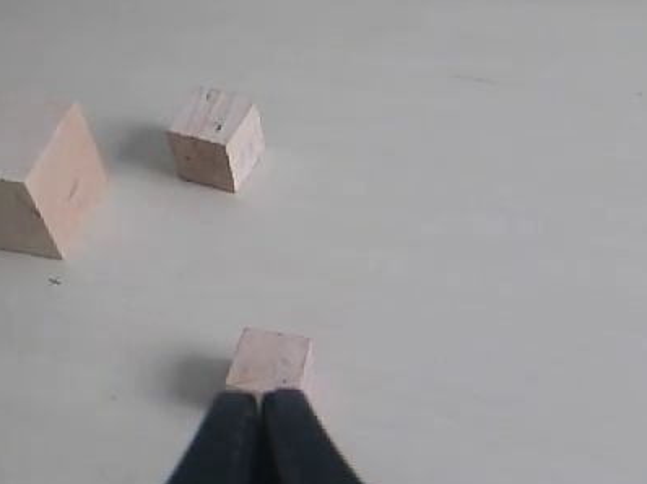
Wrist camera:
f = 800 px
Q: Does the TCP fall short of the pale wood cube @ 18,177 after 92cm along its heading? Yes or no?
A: no
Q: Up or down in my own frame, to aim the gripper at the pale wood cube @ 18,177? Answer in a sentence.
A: Go down.
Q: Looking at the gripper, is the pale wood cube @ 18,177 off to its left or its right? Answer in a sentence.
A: That's left.
